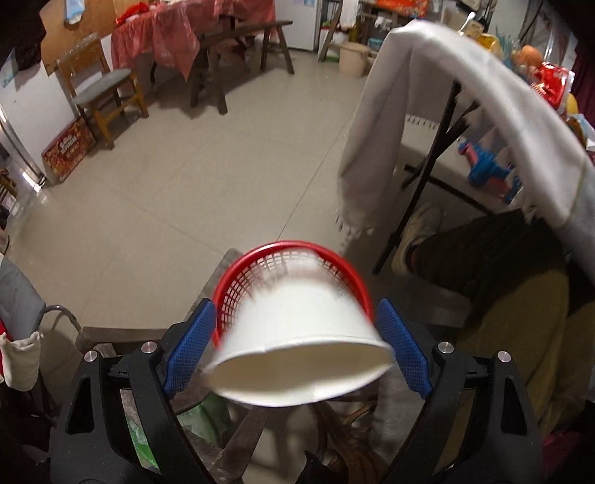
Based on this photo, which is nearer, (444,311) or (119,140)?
(444,311)

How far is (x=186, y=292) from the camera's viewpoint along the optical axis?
0.69 metres

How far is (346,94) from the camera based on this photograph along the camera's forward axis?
1.40 m

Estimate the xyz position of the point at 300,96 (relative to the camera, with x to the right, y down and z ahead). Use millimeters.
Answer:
(15, -970, 1343)

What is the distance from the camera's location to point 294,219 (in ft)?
2.79

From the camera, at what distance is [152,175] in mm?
946

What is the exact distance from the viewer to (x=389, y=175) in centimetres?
35.8

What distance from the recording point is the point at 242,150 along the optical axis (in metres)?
1.03

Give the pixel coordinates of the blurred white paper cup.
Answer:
(298, 354)

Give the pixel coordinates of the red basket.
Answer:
(238, 283)

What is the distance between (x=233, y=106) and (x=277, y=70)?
2.429ft

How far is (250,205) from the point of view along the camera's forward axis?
2.858ft

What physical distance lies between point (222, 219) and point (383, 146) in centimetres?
68.2

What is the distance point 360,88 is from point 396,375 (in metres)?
1.89

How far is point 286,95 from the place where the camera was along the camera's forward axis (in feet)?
4.41

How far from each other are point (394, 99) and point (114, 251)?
1050 mm

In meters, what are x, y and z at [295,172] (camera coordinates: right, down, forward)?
(-0.011, -0.291, 0.970)

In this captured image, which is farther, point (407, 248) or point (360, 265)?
point (360, 265)

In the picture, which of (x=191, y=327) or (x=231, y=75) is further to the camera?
(x=231, y=75)
